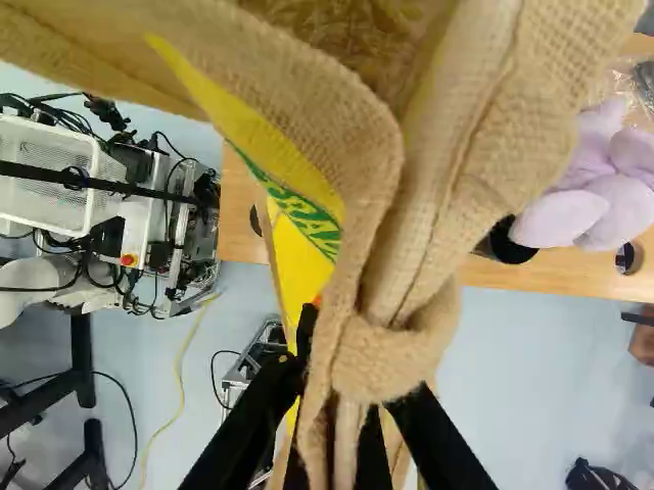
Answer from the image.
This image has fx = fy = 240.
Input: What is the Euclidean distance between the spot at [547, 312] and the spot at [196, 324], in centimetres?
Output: 179.4 cm
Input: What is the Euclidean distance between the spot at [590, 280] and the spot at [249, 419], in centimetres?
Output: 76.6 cm
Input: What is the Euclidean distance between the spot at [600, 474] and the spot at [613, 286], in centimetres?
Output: 168.7 cm
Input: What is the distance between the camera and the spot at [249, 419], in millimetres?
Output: 97 mm
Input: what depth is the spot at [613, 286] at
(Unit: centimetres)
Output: 55.4 cm
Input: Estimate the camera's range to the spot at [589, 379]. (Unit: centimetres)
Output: 130.8 cm
